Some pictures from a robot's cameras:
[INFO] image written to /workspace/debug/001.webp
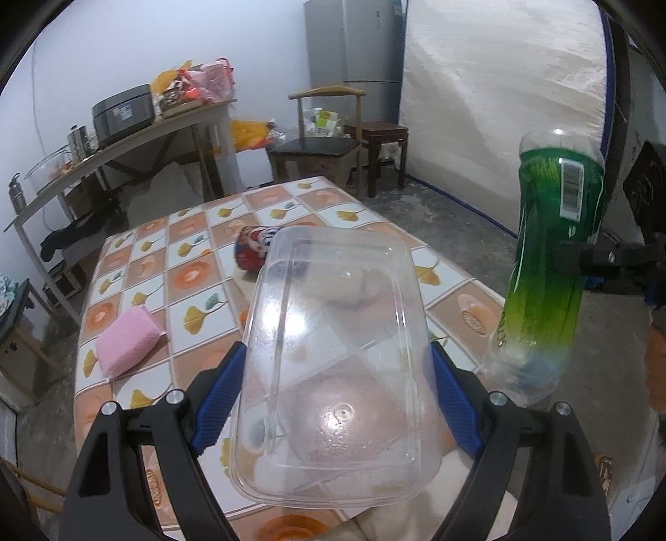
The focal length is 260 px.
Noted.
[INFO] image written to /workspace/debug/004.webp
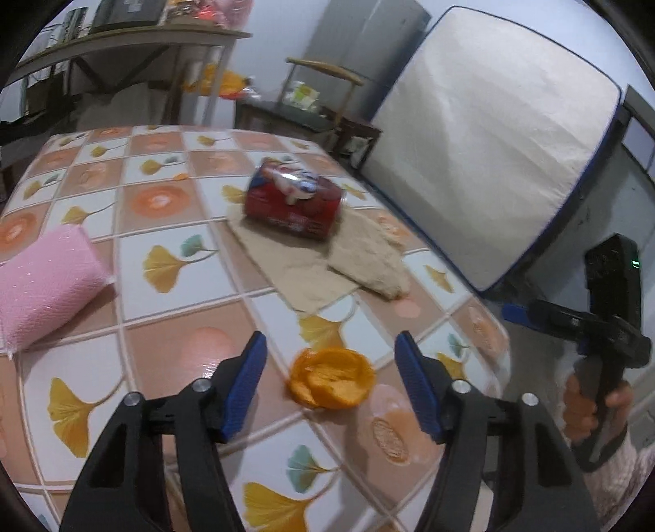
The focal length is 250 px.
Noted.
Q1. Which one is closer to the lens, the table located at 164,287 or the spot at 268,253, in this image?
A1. The table located at 164,287

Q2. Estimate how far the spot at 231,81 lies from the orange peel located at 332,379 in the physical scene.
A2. 2002 mm

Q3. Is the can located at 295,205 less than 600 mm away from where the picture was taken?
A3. Yes

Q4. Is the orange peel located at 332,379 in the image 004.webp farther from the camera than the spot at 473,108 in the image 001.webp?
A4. No

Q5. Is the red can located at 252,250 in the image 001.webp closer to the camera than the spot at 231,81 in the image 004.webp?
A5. Yes

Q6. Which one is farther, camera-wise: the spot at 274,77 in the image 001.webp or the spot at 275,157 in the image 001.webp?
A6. The spot at 274,77 in the image 001.webp

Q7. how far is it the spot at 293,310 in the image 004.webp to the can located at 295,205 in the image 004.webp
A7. 99 mm

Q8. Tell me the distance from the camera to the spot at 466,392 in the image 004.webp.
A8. 67 mm

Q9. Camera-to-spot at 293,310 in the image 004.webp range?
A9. 204 mm

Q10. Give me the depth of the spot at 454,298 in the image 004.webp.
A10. 313 mm

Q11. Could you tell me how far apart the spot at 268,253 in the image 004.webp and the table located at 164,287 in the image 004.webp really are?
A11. 103 mm

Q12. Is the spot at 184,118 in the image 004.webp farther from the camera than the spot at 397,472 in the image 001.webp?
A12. Yes

